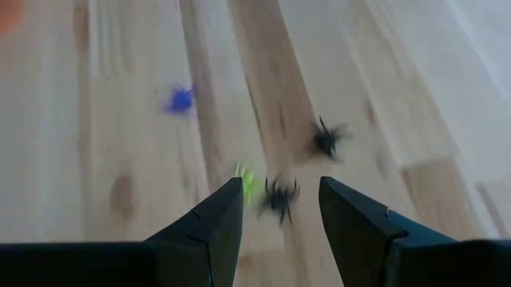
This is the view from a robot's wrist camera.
(1) How far does the hand need to go straight ahead to be even with the black spider at <279, 196>? Reply in plain English.
Solution: Looking down the gripper's axis, the fingertips are behind the black spider at <279, 196> by 2.4 inches.
(2) In the image seen by the wrist camera, must the arm shift upward or downward to aim at the black spider at <279, 196>? Reply in plain English.
Solution: To line up on the black spider at <279, 196>, the camera view shows the gripper should go down.
